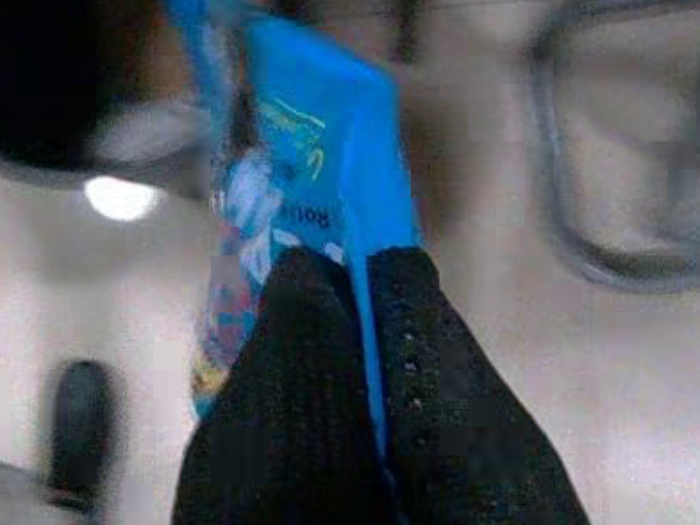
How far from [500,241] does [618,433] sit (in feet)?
0.624

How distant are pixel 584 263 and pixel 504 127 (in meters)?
0.134

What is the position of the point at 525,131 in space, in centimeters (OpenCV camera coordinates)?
(15.3, -11.5, 63.2)

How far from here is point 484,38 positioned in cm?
63.3

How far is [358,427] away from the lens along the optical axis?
64 mm

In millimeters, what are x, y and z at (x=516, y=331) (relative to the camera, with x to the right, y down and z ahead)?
(144, 59, 637)

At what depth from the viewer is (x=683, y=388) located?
2.074ft

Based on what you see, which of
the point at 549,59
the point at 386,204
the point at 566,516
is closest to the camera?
the point at 566,516

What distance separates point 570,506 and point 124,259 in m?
0.629

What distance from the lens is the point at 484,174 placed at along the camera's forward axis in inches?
24.97

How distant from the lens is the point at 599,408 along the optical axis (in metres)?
0.637

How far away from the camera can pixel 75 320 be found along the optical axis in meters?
0.653

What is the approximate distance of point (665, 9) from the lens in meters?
0.623

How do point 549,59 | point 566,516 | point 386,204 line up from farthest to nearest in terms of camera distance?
point 549,59 → point 386,204 → point 566,516

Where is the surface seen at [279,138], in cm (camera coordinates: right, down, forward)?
(-1.3, -2.2, 12.8)

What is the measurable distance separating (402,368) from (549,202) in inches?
22.53

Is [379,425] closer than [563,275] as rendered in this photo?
Yes

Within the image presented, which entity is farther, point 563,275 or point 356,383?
point 563,275

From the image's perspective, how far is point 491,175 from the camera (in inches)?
24.96

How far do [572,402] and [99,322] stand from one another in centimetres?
42.7

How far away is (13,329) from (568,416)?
0.508 m

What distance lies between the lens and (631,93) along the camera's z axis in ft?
2.059

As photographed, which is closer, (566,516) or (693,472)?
(566,516)
